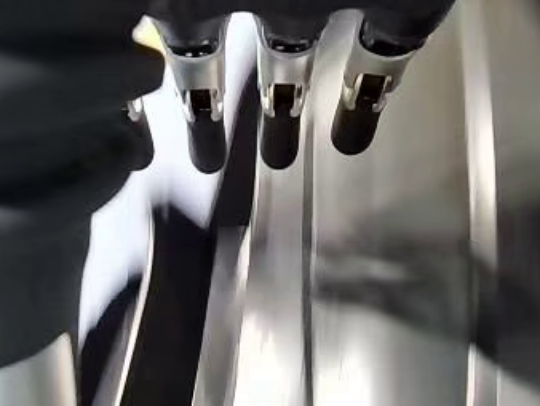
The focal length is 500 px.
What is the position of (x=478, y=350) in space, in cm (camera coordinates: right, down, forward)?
(6.2, 4.4, 15.0)

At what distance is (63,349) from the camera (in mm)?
70

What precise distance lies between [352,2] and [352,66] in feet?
0.19

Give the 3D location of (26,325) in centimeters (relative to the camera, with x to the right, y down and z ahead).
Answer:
(-3.1, 1.6, 6.3)

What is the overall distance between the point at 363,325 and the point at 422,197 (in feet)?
0.16

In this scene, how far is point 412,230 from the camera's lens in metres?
0.17

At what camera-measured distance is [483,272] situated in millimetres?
158

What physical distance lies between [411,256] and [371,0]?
105 millimetres

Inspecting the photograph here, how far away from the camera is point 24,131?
0.169 ft

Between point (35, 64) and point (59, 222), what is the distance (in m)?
0.02

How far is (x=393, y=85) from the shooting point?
143mm

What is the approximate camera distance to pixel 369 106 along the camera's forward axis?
5.76 inches

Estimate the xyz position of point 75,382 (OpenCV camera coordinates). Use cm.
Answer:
(-3.2, 2.9, 7.9)

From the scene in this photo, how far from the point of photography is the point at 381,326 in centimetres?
16.6

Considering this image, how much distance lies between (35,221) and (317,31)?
0.09m

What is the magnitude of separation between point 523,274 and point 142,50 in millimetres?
134

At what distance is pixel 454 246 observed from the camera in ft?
0.54

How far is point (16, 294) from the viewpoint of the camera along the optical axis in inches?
2.36
